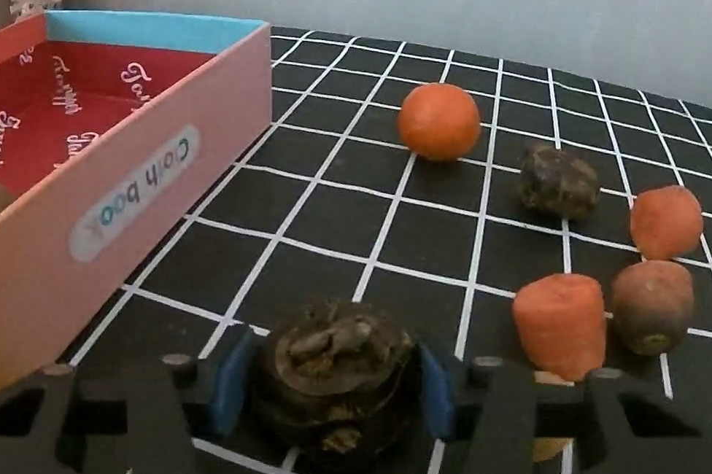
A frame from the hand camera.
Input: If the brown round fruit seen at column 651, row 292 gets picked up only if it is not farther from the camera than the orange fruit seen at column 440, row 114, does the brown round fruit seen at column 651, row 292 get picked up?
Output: Yes.
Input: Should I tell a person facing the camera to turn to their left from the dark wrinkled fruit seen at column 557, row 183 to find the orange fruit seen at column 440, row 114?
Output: No.
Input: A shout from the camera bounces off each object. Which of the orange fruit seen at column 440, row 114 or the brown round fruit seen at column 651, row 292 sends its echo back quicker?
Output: The brown round fruit.
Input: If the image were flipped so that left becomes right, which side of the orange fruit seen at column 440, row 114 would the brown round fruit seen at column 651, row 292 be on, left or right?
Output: Left.
